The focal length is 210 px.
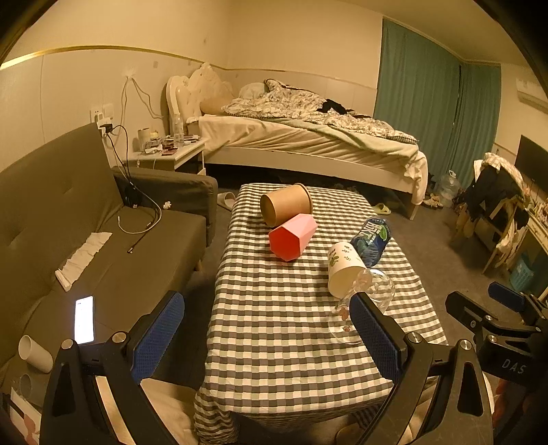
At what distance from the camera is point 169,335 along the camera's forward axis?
0.087 m

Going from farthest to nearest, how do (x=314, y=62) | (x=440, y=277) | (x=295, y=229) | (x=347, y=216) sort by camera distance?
(x=314, y=62) > (x=440, y=277) > (x=347, y=216) > (x=295, y=229)

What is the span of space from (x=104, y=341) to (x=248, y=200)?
550mm

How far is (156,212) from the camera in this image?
0.830 meters

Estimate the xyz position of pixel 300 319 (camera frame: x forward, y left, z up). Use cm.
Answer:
(28.8, -5.0, -12.4)

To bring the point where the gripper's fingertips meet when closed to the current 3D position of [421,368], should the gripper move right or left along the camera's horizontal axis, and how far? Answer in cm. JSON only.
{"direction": "right", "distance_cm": 5.3}

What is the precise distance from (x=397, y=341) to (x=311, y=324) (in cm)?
23.6

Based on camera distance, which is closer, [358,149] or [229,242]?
[229,242]

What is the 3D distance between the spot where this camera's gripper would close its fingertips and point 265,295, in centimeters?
19.8

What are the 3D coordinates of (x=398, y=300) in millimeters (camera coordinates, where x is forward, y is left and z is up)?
(316, -240, -119)

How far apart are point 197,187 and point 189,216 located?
12.6 centimetres

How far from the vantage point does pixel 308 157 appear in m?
1.418

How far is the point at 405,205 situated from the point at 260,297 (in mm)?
1895

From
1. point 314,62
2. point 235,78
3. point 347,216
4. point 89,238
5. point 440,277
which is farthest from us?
point 235,78

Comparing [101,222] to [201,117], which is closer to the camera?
[101,222]

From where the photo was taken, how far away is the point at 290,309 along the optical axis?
0.983ft

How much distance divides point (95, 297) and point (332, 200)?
0.779 metres

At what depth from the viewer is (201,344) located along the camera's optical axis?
69.5 centimetres

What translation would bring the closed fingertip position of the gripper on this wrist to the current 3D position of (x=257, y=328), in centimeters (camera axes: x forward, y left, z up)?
(14.0, 1.2, -9.5)

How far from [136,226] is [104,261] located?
0.210m

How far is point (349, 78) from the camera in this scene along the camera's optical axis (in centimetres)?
208.2

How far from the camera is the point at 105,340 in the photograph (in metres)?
0.376

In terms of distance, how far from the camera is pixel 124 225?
743 millimetres

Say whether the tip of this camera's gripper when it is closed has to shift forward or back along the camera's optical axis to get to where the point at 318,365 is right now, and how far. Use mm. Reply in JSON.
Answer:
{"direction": "forward", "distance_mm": 98}

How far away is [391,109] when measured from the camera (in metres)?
2.258

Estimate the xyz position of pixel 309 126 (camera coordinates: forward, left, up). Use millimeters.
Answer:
(1334, -305, 764)
